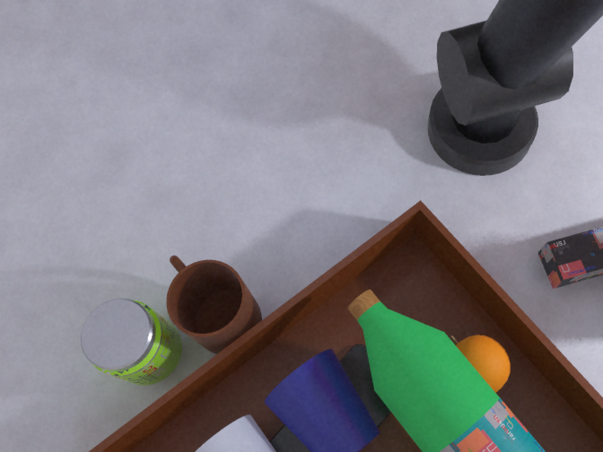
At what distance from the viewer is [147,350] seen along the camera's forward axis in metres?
0.606

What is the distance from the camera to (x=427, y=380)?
1.768 ft

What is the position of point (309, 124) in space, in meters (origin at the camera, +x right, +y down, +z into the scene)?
(0.010, -0.132, 0.795)

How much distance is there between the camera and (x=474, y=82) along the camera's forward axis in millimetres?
595

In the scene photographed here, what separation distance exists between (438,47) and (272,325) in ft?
1.148

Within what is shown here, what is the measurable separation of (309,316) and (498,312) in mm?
210

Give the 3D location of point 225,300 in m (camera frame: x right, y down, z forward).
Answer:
(-0.087, 0.087, 0.714)

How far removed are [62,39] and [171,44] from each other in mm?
157

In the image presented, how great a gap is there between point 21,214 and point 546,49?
636 millimetres

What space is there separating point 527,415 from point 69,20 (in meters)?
0.797

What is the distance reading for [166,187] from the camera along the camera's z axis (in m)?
0.780

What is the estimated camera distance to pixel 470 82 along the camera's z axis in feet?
1.951

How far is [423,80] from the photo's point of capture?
803 mm

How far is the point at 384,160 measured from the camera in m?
0.765

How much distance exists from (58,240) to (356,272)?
368mm

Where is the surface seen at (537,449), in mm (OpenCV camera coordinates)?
(208, 198, 527)

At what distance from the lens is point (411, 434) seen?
557 millimetres

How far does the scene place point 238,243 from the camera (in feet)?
2.438
